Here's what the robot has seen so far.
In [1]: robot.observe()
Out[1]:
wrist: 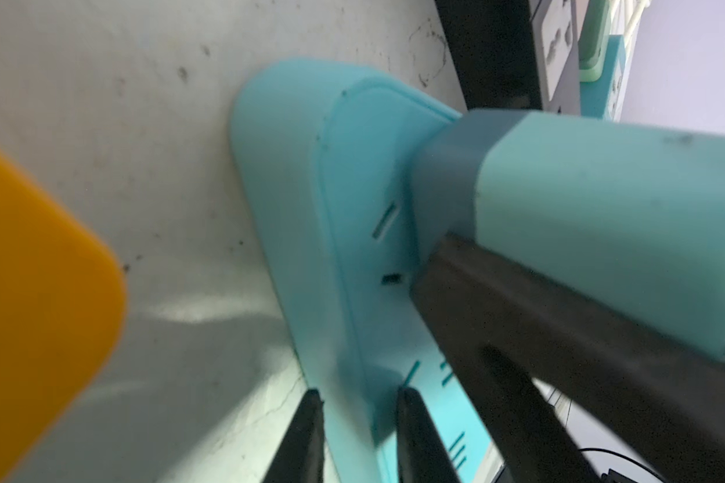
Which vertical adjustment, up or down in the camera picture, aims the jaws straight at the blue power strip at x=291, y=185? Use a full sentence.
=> In this camera frame, the fingers aim at the blue power strip at x=291, y=185 once they move up.
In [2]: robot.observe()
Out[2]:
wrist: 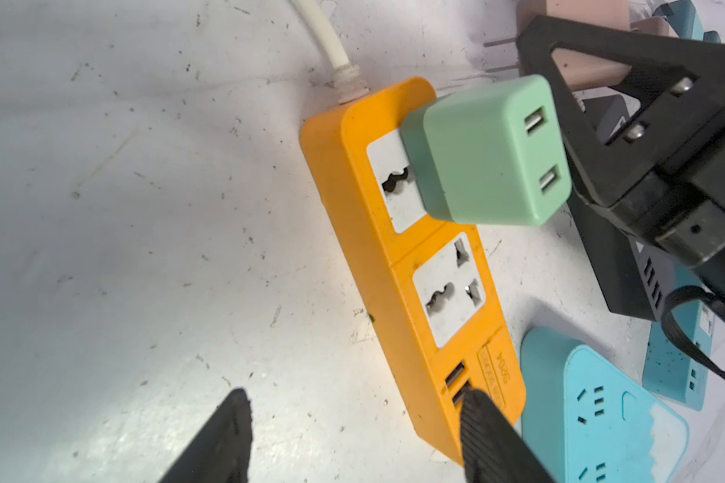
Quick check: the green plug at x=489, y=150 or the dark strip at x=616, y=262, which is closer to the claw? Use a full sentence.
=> For the green plug at x=489, y=150 versus the dark strip at x=616, y=262, the item nearer the tool tip is the green plug.
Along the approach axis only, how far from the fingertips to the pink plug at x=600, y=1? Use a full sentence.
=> Projected onto the approach axis, the distance from the fingertips to the pink plug at x=600, y=1 comes to 125 millimetres.
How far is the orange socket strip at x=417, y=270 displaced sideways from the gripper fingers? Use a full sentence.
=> The lateral move that lines the hand up with the orange socket strip at x=417, y=270 is 22 millimetres right.
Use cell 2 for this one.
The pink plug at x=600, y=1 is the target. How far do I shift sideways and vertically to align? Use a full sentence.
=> Aiming the tool tip at the pink plug at x=600, y=1 without moving forward requires 106 millimetres right and 80 millimetres up.
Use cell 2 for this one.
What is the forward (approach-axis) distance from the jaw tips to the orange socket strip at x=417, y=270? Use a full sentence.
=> Along where the gripper points, the separation between its tips and the orange socket strip at x=417, y=270 is 61 millimetres.
